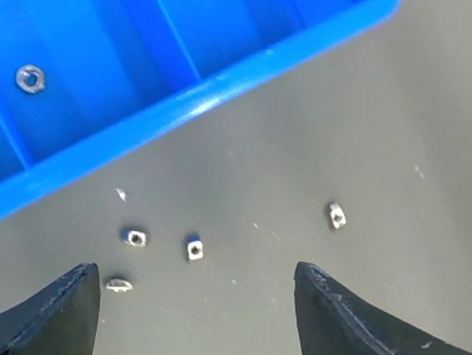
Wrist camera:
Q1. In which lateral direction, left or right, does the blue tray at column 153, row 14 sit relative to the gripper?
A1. left

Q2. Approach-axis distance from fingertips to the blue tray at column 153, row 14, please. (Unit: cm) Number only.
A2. 13.4

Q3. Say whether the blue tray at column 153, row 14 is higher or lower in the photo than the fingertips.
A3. higher

